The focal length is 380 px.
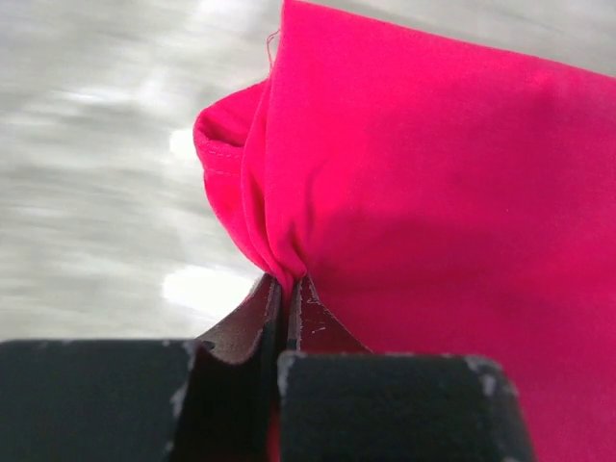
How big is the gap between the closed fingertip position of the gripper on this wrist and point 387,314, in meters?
0.041

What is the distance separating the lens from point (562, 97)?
0.132 m

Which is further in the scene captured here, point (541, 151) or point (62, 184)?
point (62, 184)

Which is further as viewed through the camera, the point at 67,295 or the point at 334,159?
the point at 67,295

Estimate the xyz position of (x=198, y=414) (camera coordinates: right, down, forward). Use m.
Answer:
(-0.011, 0.019, 0.040)

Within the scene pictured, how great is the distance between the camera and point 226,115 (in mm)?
144

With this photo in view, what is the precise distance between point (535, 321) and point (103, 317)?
190 millimetres

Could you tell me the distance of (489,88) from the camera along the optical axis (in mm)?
134

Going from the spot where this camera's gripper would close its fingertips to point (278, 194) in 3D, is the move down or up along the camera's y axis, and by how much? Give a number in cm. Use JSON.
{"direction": "up", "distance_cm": 3.2}

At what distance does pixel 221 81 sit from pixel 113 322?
0.401 feet

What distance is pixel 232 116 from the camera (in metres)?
0.144

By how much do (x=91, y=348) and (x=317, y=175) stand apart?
11.5 centimetres

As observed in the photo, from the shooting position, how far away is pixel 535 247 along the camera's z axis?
0.141 metres

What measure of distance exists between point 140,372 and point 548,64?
0.518 ft

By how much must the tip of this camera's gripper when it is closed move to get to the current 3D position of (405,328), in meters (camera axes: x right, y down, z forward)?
(0.045, 0.020, 0.000)

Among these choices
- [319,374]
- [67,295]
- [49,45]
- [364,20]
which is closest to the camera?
[319,374]

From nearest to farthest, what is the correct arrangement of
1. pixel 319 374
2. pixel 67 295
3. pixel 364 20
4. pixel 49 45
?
pixel 319 374 → pixel 364 20 → pixel 49 45 → pixel 67 295

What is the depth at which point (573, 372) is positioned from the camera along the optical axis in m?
0.149

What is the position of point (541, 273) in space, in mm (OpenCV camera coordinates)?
(91, 16, 144)

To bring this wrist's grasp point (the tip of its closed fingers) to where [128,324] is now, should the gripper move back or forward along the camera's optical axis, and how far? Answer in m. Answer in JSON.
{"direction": "forward", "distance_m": 0.028}

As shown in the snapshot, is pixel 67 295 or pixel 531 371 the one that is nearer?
pixel 531 371

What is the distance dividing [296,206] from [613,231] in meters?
0.117

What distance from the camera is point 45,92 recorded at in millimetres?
160

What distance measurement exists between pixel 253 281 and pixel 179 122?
0.242ft

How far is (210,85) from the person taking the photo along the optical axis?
151 millimetres

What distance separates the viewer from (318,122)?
0.139m

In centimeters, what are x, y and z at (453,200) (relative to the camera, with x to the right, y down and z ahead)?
(5.5, -1.2, 14.1)
